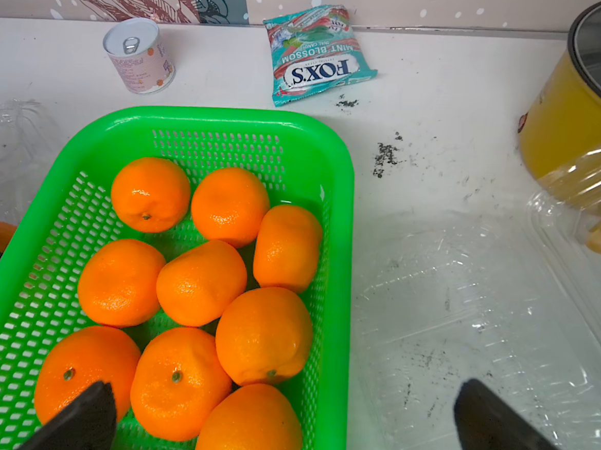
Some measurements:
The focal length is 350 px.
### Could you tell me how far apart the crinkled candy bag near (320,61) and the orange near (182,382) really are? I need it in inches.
14.8 in

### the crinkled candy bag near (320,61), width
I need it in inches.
4.5 in

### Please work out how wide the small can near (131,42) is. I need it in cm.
6.8 cm

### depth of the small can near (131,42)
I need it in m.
0.456 m

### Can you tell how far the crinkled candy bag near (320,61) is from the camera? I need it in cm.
45.3 cm

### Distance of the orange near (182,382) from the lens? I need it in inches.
9.9 in

